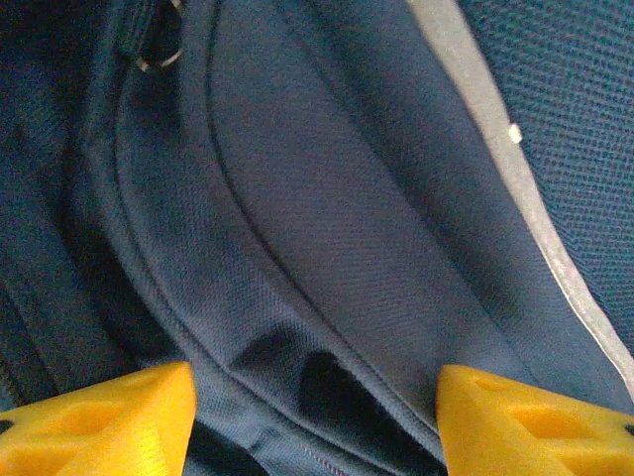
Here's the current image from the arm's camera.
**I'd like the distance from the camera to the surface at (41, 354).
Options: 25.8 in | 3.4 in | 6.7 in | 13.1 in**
3.4 in

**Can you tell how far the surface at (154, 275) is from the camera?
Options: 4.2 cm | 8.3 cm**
8.3 cm

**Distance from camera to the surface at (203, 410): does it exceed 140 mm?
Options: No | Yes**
No

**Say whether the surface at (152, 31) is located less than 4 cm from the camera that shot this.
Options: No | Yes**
No

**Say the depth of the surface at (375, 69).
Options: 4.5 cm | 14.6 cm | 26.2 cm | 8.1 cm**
8.1 cm

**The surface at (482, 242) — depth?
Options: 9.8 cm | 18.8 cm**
9.8 cm

